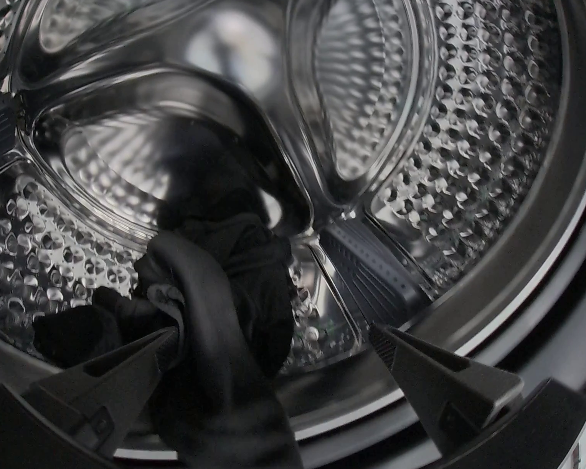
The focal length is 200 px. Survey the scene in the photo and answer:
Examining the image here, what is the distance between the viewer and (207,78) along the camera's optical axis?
0.131m

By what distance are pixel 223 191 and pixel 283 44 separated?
15.7cm

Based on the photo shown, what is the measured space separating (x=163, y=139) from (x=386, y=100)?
27.0cm

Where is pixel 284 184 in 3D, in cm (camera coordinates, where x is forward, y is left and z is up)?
(23.1, 0.9, 6.0)

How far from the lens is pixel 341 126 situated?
0.694 feet

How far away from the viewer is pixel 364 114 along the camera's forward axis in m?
0.224

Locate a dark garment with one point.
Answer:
[233,364]

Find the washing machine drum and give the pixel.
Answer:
[440,87]

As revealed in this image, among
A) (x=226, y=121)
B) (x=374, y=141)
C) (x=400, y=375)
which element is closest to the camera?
(x=400, y=375)

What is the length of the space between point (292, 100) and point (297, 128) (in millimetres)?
30

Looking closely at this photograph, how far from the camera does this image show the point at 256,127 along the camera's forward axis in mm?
174

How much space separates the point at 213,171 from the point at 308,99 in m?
0.122

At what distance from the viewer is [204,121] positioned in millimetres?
157

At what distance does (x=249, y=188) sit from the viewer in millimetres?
220

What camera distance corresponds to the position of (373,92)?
0.681ft

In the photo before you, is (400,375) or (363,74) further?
(363,74)

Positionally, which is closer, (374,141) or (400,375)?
(400,375)

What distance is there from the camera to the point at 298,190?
0.242 metres

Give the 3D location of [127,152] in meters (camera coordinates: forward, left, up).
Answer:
(0.143, 0.157, 0.079)
